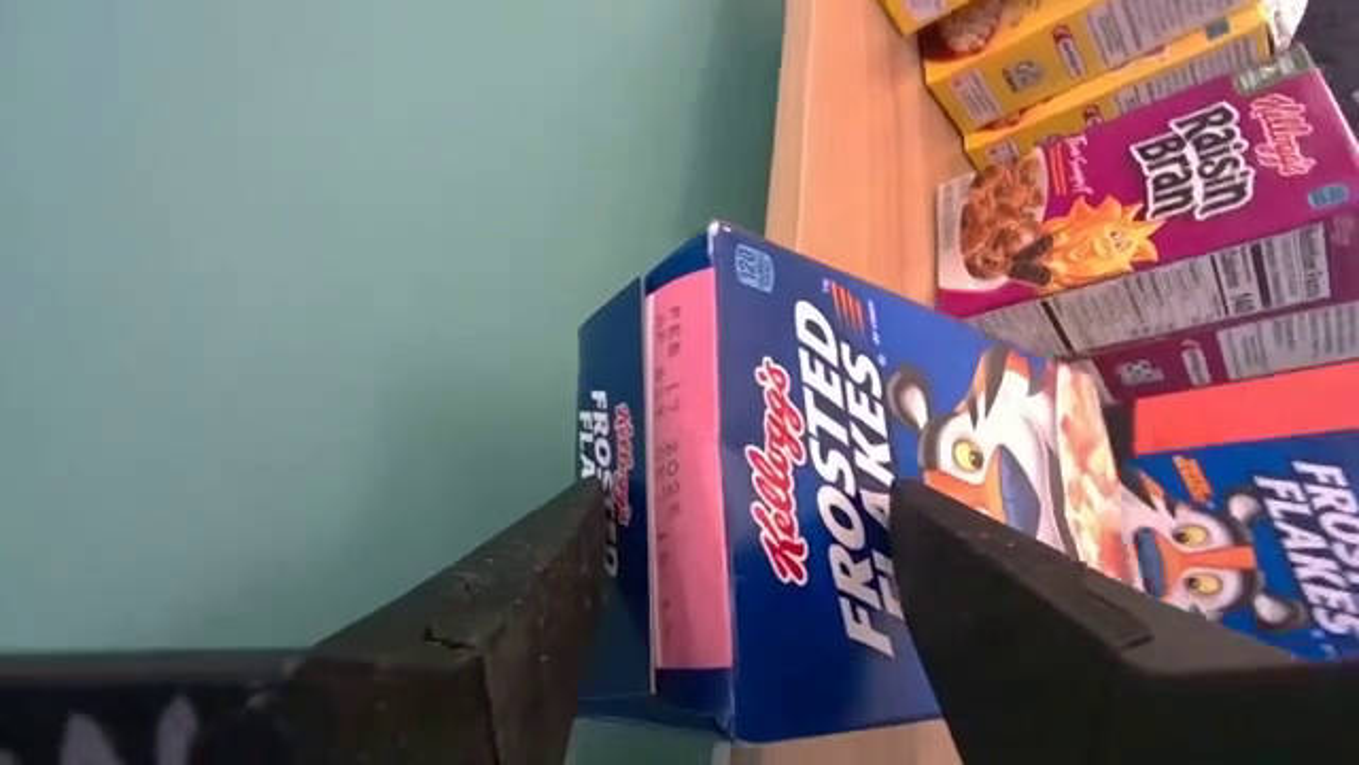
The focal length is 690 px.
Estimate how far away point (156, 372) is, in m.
0.109
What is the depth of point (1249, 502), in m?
0.201
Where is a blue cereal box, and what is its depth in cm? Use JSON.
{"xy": [1239, 453], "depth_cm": 20.6}
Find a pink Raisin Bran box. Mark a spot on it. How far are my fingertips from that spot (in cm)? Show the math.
Where the fingertips would meet: pixel (749, 510), depth ≈ 11.0 cm
Pink Raisin Bran box: pixel (1162, 226), depth ≈ 21.1 cm
Ahead = object depth - fingertip depth = 21.1 - 11.0 = 10.1 cm
Right of the fingertips ≈ 13.8 cm
Down from the fingertips ≈ -7.0 cm
Distance = √(ahead² + right² + down²) = √(10.1² + 13.8² + (-7.0)²) = 18.5 cm
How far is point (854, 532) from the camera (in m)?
0.097
